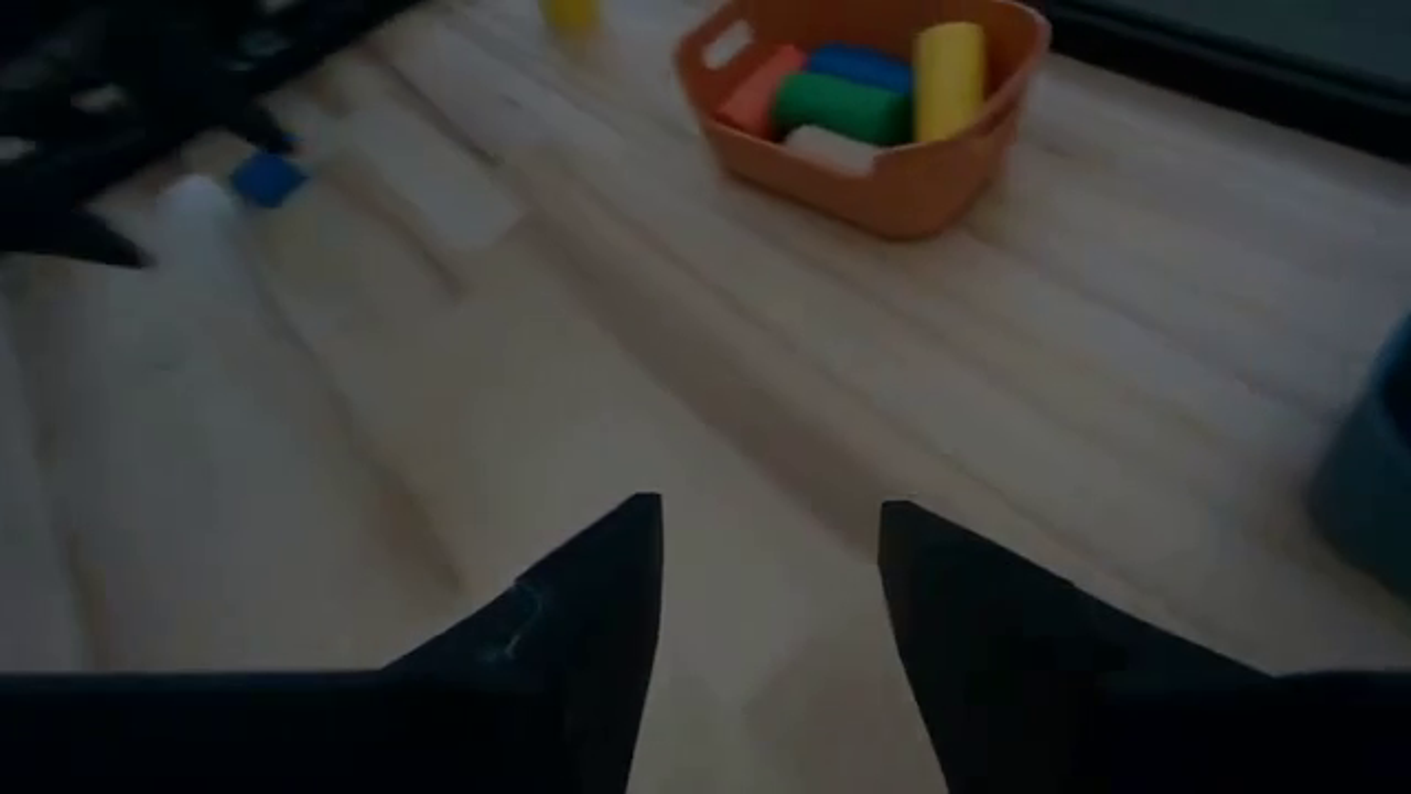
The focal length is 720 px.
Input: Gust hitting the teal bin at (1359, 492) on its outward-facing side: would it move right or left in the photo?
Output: left
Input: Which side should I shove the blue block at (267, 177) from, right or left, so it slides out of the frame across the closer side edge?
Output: right
